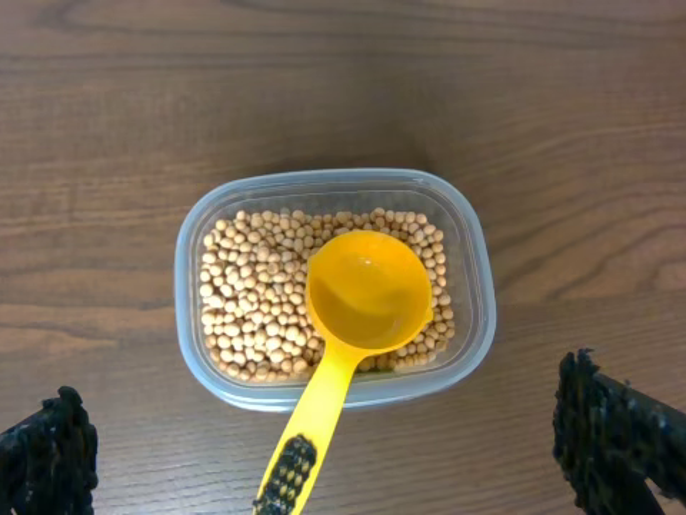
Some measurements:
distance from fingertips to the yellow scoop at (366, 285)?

Estimated at 159 millimeters.

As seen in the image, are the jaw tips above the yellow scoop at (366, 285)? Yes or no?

No.

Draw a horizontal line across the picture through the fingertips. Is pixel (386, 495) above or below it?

Pixel (386, 495) appears below the fingertips in the picture.

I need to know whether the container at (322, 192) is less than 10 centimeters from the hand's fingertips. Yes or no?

no

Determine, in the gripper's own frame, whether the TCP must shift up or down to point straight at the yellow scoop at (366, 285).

It's down in the gripper's frame.

